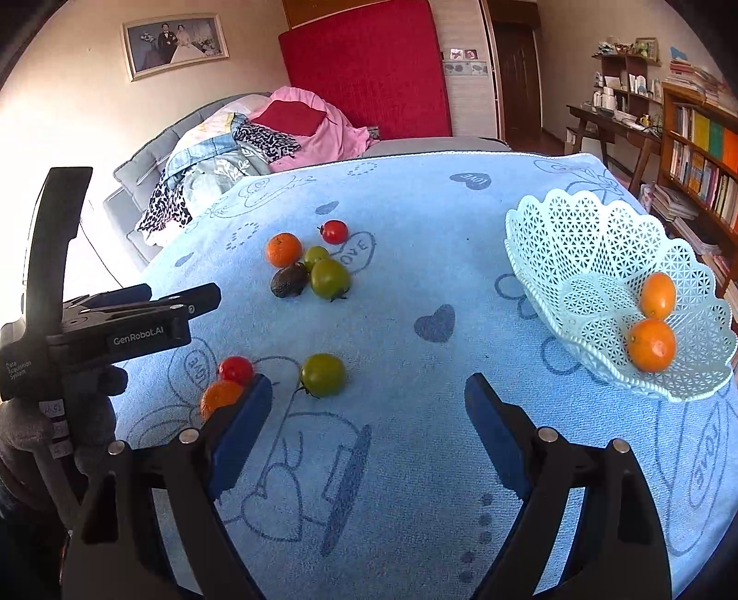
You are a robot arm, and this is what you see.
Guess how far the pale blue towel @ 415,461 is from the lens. about 14 centimeters
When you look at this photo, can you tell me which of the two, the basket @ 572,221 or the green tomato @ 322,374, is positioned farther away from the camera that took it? the basket
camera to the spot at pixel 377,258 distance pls about 28 centimeters
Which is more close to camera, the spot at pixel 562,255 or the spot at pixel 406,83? the spot at pixel 562,255
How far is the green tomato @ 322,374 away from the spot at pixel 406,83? about 318 centimeters
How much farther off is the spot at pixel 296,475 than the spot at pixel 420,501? about 2 centimeters
